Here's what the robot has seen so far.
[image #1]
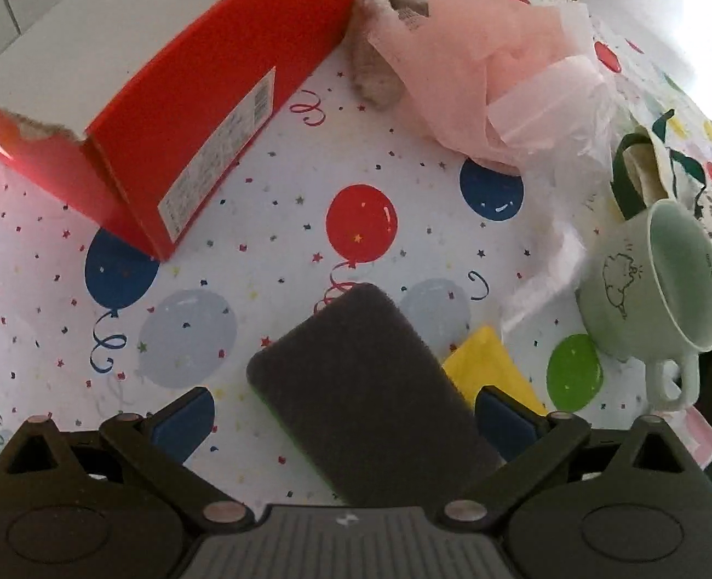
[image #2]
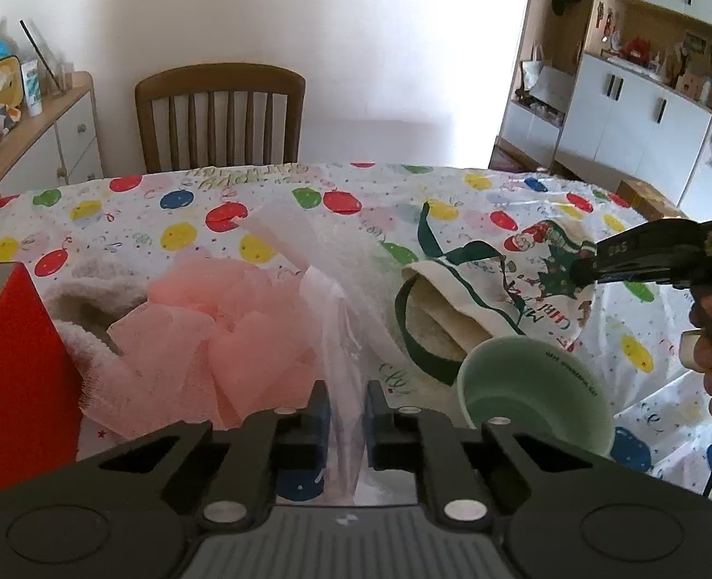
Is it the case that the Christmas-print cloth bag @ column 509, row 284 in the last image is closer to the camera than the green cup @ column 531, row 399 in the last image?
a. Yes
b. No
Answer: b
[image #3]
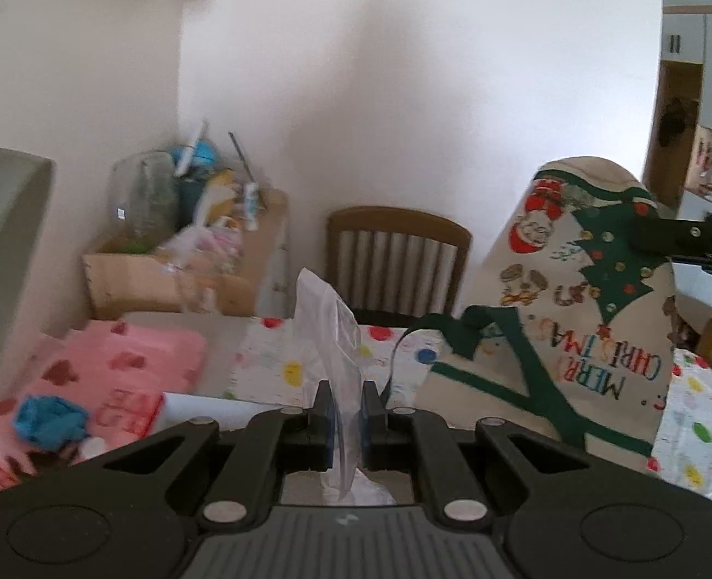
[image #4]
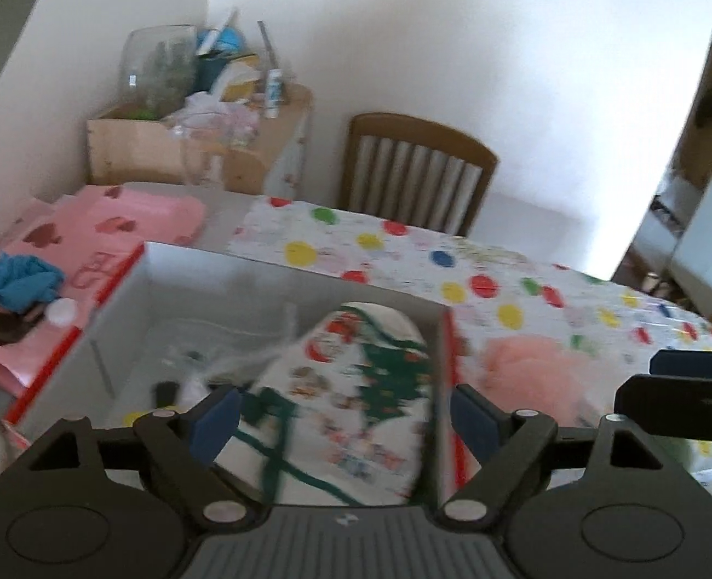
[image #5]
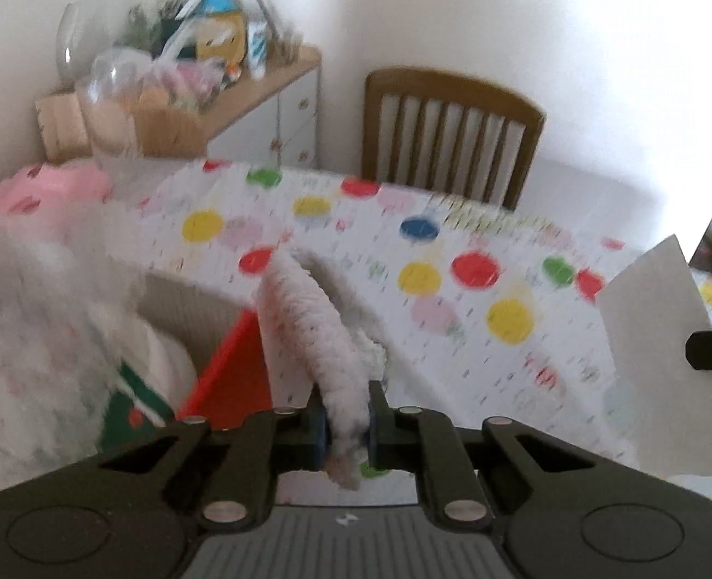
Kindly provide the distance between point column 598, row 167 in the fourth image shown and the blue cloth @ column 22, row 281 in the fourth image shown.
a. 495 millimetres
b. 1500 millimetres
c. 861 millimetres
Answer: b
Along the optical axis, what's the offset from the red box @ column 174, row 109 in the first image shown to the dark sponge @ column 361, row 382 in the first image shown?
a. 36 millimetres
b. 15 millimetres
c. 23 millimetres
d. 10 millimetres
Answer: a
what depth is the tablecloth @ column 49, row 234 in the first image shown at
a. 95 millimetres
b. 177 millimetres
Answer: b
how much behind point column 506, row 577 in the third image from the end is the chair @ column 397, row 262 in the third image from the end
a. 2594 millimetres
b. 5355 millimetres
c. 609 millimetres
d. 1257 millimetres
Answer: d
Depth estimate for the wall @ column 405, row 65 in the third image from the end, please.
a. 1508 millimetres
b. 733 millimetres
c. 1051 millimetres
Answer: c
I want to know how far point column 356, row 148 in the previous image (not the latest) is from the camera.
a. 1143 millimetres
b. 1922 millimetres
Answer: a
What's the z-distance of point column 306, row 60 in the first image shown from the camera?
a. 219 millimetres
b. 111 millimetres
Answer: a
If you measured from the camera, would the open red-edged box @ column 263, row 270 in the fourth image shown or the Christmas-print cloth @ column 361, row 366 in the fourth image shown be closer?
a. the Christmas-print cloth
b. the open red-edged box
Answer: a
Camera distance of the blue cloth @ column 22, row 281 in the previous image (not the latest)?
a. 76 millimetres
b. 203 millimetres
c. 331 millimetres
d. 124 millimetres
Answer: c
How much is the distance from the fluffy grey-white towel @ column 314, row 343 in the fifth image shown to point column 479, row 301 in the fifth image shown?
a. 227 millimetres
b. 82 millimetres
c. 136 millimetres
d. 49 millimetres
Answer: a
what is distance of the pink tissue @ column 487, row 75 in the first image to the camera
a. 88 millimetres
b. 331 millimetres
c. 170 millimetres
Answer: c
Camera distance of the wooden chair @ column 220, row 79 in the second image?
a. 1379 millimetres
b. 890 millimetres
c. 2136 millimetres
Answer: b
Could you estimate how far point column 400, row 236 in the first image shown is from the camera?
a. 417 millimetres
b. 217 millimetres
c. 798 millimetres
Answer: b
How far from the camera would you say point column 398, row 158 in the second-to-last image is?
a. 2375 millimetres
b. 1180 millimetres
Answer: b
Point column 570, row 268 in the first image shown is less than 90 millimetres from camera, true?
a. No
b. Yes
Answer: a
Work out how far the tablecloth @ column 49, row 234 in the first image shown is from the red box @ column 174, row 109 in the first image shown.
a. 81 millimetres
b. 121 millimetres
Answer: b
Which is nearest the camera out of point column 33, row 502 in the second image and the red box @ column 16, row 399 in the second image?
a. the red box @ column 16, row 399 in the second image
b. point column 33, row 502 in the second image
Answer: b
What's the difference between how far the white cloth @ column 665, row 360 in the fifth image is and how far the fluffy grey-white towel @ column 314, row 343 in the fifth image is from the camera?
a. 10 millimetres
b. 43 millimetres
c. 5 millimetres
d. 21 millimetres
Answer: b
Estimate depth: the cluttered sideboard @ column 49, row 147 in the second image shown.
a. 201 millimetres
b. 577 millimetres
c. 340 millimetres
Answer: b
